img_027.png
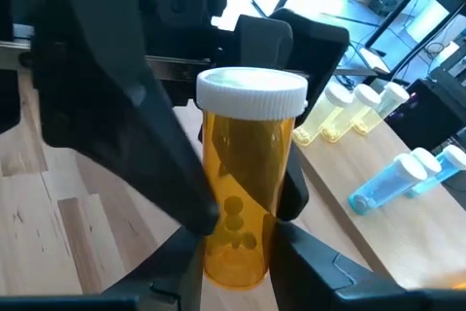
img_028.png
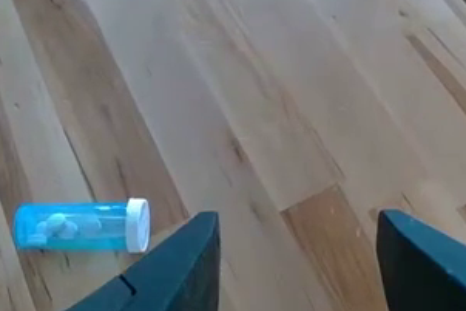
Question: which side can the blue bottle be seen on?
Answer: left

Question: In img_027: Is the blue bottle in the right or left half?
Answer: right

